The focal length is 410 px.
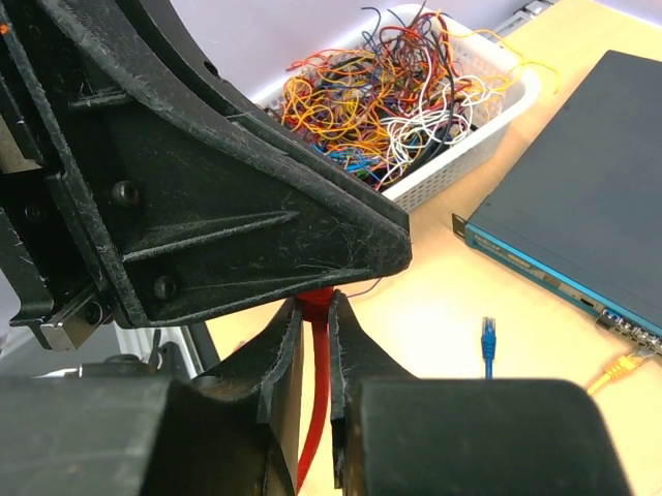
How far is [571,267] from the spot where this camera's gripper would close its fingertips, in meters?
0.319

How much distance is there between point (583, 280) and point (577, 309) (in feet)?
0.145

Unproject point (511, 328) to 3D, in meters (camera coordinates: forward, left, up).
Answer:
(0.408, -0.179, -0.077)

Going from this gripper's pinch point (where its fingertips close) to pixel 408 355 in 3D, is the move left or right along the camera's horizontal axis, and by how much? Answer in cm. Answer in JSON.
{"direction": "right", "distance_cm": 8.3}

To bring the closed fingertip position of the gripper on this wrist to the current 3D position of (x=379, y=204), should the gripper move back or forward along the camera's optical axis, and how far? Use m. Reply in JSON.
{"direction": "back", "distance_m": 0.018}

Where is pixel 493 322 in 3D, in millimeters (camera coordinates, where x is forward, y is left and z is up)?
(412, -163, -73)

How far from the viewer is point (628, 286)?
0.353m

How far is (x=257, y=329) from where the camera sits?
0.494m

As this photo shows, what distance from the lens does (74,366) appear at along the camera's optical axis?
1.816 ft

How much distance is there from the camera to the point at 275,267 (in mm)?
123

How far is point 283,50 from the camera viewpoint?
0.520 meters

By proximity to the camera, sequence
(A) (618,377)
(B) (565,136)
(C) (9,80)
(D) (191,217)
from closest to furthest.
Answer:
(C) (9,80)
(D) (191,217)
(A) (618,377)
(B) (565,136)

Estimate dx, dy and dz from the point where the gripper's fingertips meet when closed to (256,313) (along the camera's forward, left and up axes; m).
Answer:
(0.355, 0.090, -0.058)

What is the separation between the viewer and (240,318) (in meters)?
0.508

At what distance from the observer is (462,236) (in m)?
0.463

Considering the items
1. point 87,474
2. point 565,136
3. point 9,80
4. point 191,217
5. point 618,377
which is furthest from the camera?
point 565,136

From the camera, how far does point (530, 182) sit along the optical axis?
42.6 centimetres

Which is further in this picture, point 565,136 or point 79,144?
point 565,136

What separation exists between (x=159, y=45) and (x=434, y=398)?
0.121 m

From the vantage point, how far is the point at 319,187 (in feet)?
0.365

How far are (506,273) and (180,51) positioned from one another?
1.314 feet

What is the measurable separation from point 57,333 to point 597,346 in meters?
0.424

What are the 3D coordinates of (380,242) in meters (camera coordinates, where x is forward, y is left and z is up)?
(0.119, -0.014, 0.003)

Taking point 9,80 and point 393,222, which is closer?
point 9,80

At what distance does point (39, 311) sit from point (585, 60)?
25.36 inches

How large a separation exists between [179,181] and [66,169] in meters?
0.026
